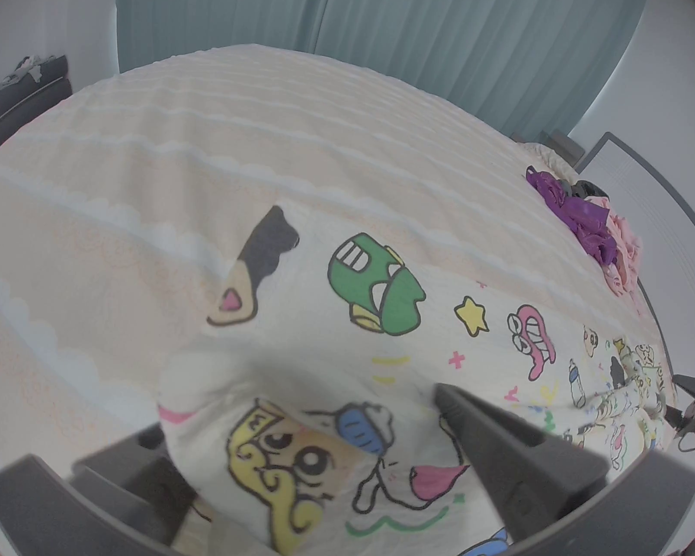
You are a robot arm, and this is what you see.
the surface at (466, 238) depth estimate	6 in.
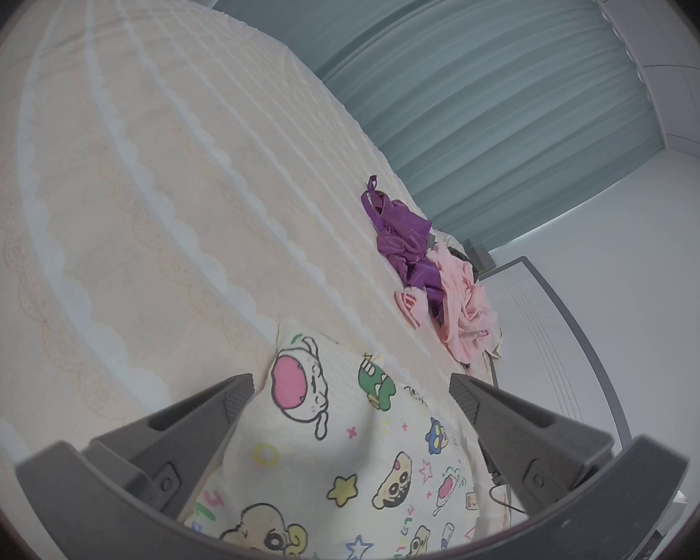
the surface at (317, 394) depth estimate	4 in.
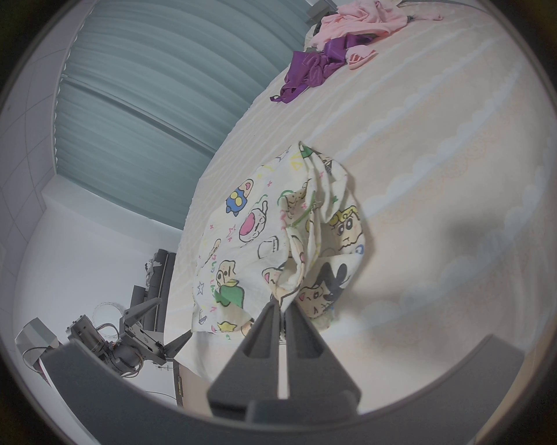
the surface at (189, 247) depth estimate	23 in.
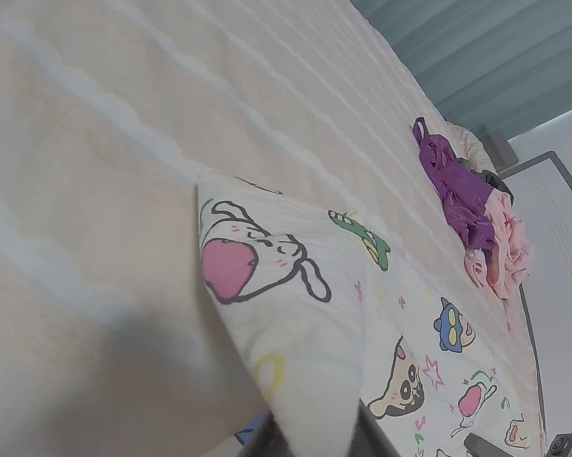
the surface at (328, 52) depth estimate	14 in.
